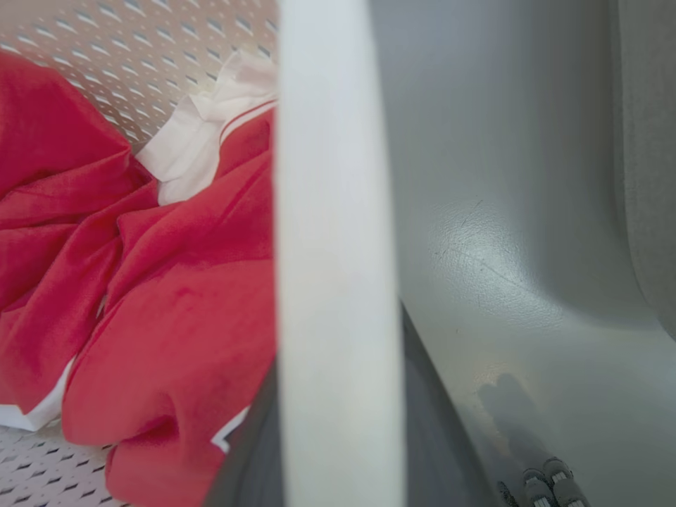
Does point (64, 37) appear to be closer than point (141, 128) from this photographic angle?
Yes

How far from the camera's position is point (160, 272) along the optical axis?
165mm

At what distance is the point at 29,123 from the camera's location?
0.150m

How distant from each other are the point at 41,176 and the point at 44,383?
104mm

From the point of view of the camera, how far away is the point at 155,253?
6.39 inches

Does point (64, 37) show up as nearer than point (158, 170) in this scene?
Yes

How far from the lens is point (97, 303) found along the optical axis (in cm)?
18.1

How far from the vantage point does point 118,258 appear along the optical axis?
0.191 meters

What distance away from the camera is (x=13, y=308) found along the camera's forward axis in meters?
0.164

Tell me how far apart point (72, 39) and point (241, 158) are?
0.285 feet

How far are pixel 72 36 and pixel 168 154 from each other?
0.067m

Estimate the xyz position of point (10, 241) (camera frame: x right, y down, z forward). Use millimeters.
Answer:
(-154, -6, 156)

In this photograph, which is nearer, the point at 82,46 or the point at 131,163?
the point at 82,46

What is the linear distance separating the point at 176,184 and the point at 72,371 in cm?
11.2

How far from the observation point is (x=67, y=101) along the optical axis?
0.162 metres

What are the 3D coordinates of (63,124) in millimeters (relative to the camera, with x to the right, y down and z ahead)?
(-133, -63, 162)

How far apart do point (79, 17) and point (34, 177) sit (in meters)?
0.077

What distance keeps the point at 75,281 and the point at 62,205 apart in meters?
0.039

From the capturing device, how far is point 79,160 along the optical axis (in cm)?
17.2

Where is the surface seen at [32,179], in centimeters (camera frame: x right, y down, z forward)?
(-14.7, -3.5, 16.0)

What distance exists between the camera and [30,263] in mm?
165
